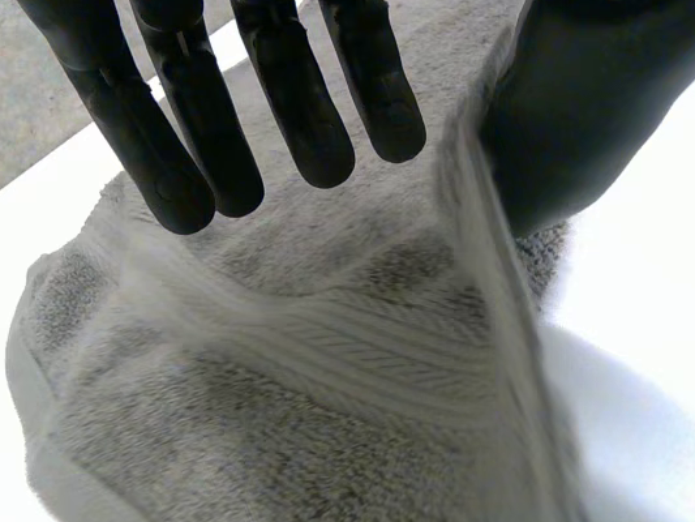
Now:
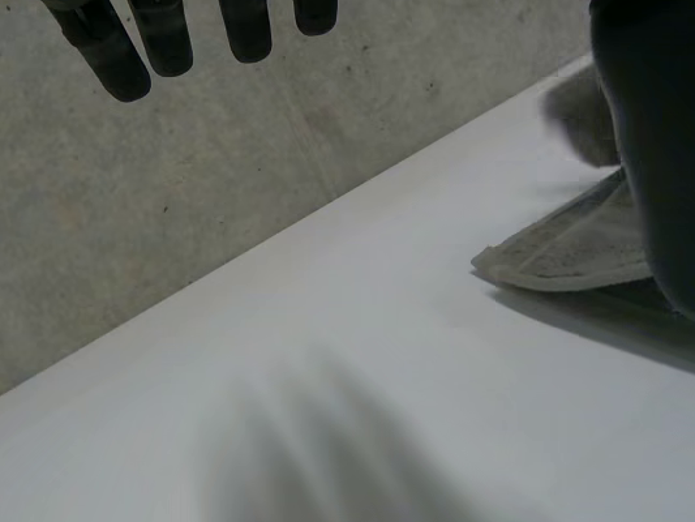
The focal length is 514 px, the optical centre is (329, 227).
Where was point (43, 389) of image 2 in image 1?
out of view
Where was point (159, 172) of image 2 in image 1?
out of view
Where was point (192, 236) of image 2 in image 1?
[21, 116]
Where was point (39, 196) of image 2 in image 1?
out of view
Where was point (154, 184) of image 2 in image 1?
out of view
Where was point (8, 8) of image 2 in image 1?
out of view
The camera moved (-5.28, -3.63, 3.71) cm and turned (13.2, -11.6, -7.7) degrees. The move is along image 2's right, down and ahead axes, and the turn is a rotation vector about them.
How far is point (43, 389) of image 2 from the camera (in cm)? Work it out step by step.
In image 1: out of view, so can't triangulate
Depth ≈ 55.1 cm
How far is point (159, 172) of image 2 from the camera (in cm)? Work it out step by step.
In image 1: out of view, so can't triangulate
Depth ≈ 64.0 cm
